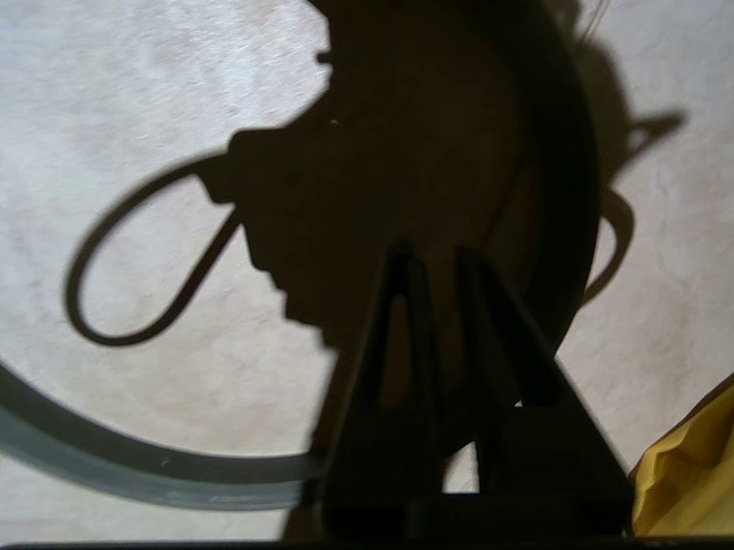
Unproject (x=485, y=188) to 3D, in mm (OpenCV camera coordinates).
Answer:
(45, -33, 184)

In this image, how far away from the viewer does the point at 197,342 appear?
0.686 ft

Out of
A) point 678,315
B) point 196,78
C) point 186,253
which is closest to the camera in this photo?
point 196,78

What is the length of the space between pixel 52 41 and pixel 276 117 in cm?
6.6

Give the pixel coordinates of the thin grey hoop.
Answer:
[26, 435]

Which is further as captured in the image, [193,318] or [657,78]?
[193,318]

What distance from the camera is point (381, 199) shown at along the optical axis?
0.602 ft

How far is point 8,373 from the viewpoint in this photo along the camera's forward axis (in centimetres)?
20.4

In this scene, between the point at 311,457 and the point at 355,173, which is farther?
the point at 311,457

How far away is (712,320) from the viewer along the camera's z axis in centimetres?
22.8

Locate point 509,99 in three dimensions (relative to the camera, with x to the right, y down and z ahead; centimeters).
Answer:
(4.9, -6.1, 16.8)

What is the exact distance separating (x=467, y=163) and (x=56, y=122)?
0.135 metres

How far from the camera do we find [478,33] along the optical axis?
157 millimetres

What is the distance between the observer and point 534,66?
0.161 meters

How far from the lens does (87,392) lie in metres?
0.215

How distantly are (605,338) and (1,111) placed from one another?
24.9cm

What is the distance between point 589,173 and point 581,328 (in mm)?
81

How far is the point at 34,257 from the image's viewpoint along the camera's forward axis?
184 mm
